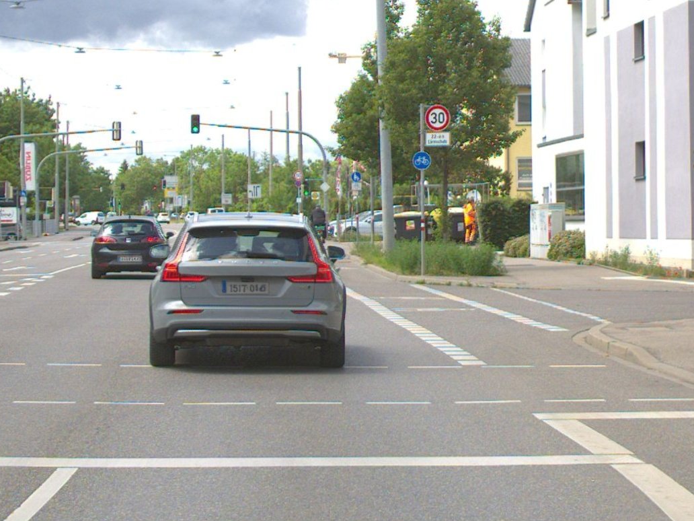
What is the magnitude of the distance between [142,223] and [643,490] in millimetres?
39813

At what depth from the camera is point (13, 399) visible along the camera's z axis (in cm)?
1890

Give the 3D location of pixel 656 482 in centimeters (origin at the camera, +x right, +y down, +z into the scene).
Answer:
(177, 126, 1320)

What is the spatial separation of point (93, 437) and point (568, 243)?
51785mm

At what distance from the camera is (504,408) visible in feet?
59.9

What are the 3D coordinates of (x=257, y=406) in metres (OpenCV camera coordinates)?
(-0.72, 1.17, 18.55)

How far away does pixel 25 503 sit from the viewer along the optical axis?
12.3m

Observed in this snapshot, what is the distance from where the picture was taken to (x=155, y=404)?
18646 millimetres

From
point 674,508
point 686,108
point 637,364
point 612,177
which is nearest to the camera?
point 674,508

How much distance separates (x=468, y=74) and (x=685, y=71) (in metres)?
6.69

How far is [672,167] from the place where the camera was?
5431cm

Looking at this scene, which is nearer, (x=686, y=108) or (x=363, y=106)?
(x=686, y=108)

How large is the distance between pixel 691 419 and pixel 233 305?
16.2 ft

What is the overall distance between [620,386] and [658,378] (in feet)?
2.74

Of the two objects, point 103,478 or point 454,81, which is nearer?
point 103,478

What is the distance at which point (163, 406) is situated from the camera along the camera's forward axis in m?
18.5

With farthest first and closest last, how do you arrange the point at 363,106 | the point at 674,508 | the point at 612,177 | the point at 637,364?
the point at 363,106 → the point at 612,177 → the point at 637,364 → the point at 674,508

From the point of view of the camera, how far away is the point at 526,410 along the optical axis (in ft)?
59.3

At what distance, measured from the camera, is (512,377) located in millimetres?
21693

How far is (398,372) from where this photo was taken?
2224cm

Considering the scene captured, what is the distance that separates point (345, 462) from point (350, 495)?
189 cm

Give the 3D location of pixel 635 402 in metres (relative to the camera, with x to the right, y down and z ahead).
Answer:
(2.33, 1.14, 18.67)

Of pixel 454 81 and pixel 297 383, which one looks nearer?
pixel 297 383
